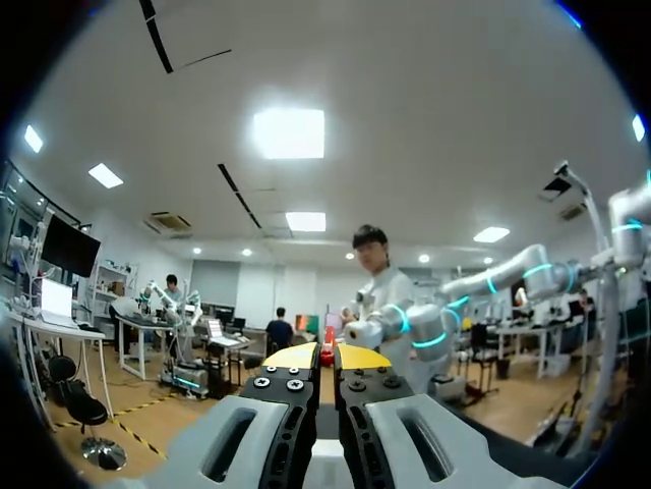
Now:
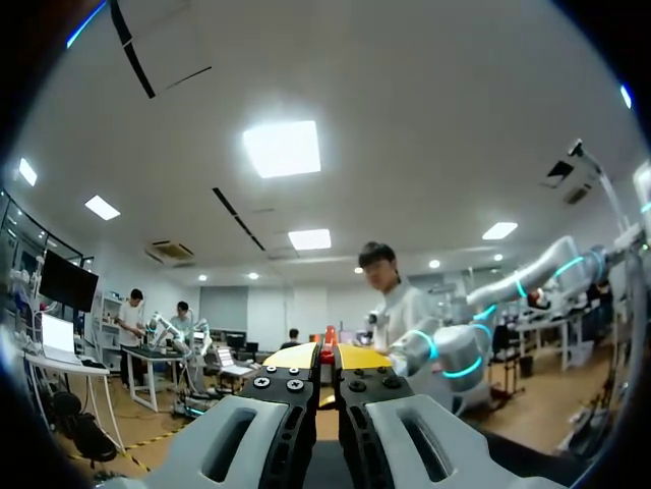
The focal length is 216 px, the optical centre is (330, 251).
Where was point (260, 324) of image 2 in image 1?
[249, 300]
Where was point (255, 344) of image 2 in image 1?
[243, 320]
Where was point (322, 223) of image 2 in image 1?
[320, 207]
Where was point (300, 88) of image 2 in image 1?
[313, 79]
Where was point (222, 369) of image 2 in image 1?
[211, 339]
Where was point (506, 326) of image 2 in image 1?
[486, 326]
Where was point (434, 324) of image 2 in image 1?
[409, 302]
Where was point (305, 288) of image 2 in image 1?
[296, 269]
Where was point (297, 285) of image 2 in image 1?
[288, 265]
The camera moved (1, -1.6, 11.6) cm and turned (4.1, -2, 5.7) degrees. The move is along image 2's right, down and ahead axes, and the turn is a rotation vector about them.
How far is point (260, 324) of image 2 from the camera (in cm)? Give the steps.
In image 1: (249, 300)
Lens distortion: small
Without the rotation = (249, 300) rotated by (-4.1, 2, -5.7) degrees = (262, 323)
Shift in x = 262 − 260 = 2 px, too small to triangulate
Depth by eye ≈ 512.6 cm
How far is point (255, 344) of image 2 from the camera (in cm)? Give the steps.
In image 1: (243, 320)
Lens distortion: too large to triangulate
Depth by eye ≈ 477.1 cm
